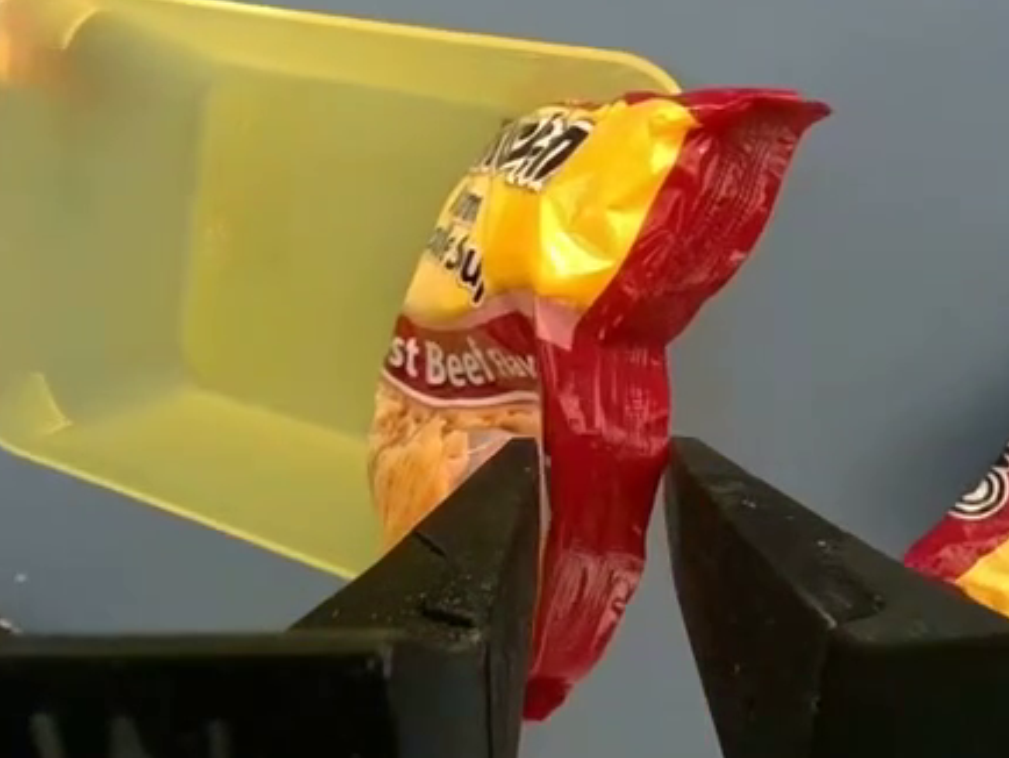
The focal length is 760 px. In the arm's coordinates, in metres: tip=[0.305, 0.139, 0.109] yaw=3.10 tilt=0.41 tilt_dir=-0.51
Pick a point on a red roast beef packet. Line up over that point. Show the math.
Red roast beef packet: pixel (552, 333)
Going straight down, the gripper lands at: (622, 481)
Offset right in the image ≈ -0.009 m
Offset up in the image ≈ 0.022 m
Image right, in the arm's axes = (cos(yaw), sin(yaw)) = (cos(3.10), sin(3.10)) = (-0.999, 0.042)
Image up, in the arm's axes = (-sin(yaw), cos(yaw)) = (-0.042, -0.999)
Move = offset right * image right + offset up * image up = -0.009 * (-0.999, 0.042) + 0.022 * (-0.042, -0.999) = (0.008, -0.022) m
New position = tip + move = (0.305, 0.139) + (0.008, -0.022) = (0.313, 0.117) m
Length of the move = sqrt(0.008^2 + (-0.022)^2) = 0.023 m
Lined up already (within 0.02 m)? 0.023 >= 0.02, so no
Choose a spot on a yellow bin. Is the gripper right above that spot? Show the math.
Yellow bin: pixel (180, 238)
Going straight down, the gripper lands at: (622, 481)
Offset right in the image ≈ -0.186 m
Offset up in the image ≈ 0.028 m
Image right, in the arm's axes = (cos(yaw), sin(yaw)) = (cos(3.10), sin(3.10)) = (-0.999, 0.042)
Image up, in the arm's axes = (-sin(yaw), cos(yaw)) = (-0.042, -0.999)
Move = offset right * image right + offset up * image up = -0.186 * (-0.999, 0.042) + 0.028 * (-0.042, -0.999) = (0.185, -0.036) m
New position = tip + move = (0.305, 0.139) + (0.185, -0.036) = (0.490, 0.103) m
Length of the move = sqrt(0.185^2 + (-0.036)^2) = 0.188 m
Lined up (within 0.02 m)? 0.188 >= 0.02, so no
